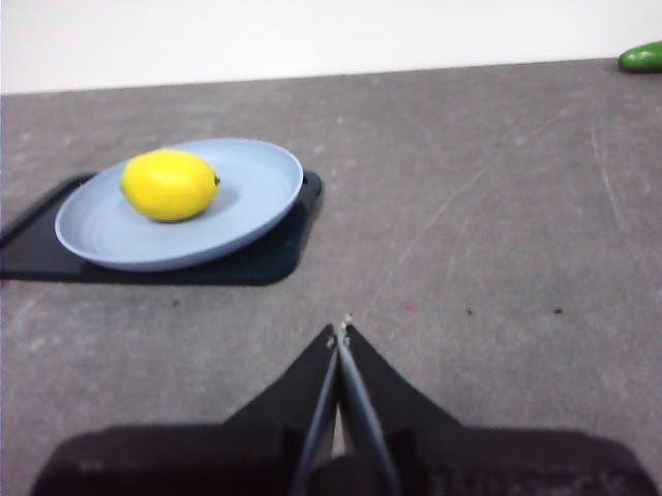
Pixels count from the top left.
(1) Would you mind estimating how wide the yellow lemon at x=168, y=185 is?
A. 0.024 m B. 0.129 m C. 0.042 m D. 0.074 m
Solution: D. 0.074 m
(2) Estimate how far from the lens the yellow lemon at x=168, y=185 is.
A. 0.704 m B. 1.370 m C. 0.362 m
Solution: C. 0.362 m
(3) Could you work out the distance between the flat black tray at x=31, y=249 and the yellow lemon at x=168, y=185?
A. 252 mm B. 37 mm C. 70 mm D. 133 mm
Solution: D. 133 mm
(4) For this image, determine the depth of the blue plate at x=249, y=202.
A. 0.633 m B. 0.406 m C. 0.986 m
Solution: B. 0.406 m
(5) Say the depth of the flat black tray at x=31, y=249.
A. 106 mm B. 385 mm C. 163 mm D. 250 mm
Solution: B. 385 mm
